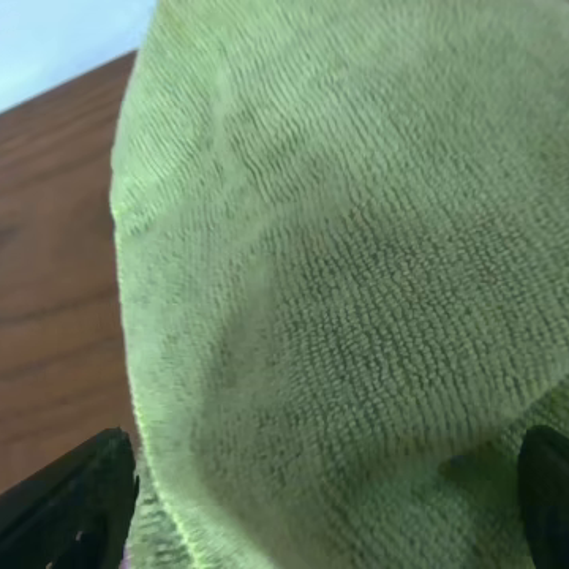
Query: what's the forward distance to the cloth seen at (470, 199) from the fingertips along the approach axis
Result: Approx. 3 centimeters
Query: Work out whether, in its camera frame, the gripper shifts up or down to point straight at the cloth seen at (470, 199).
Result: Up
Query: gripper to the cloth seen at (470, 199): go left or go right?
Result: Right
